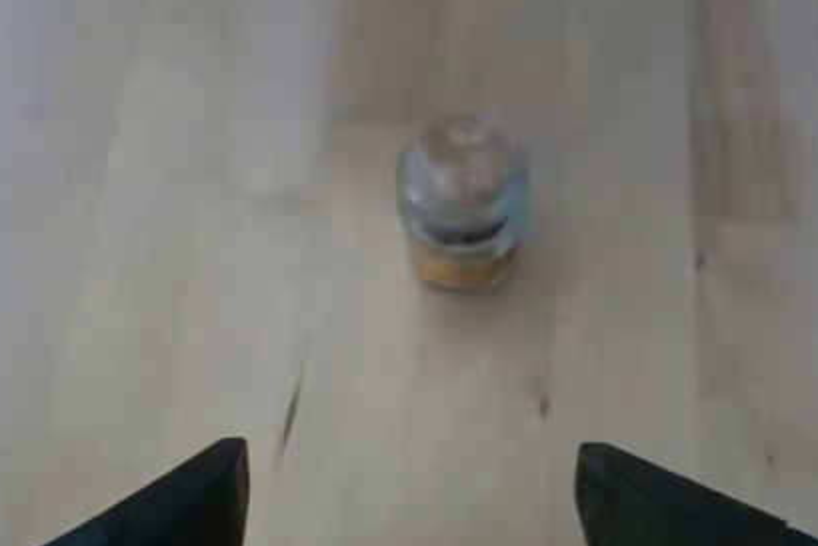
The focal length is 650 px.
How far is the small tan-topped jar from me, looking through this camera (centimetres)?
18.7 cm.
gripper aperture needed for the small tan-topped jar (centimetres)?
3.8 cm.
